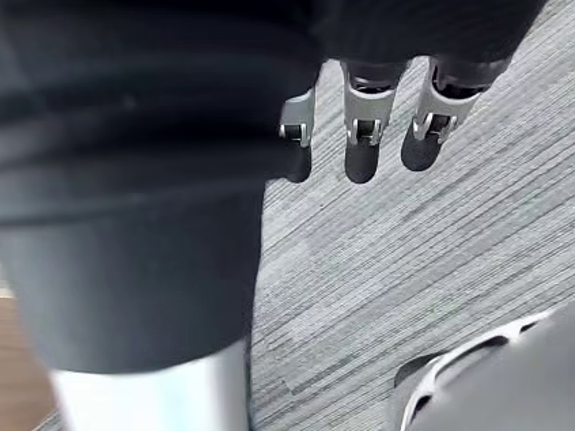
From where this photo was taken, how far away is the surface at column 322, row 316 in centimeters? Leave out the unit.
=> 64.8
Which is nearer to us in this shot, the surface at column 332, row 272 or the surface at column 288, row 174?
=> surface at column 288, row 174
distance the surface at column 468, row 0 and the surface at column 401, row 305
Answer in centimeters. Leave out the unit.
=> 57.2
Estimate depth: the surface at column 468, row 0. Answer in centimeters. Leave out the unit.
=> 7.4
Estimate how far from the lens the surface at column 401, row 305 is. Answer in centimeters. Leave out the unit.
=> 60.1
